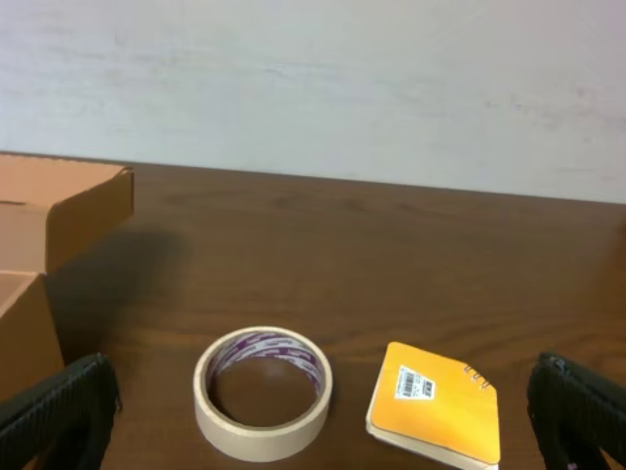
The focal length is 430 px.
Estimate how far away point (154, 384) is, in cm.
28.8
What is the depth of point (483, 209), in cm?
59.2
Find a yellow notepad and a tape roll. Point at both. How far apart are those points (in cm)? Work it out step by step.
Yellow notepad: at (432, 413), depth ≈ 27.3 cm
Tape roll: at (249, 443), depth ≈ 24.1 cm
Gap across the image ≈ 11.3 cm
Depth gap = 27.3 − 24.1 = 3.2 cm
Total distance = √(gap across the image² + depth gap²) = √(11.3² + 3.2²) = 11.7 cm
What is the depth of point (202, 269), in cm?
40.3
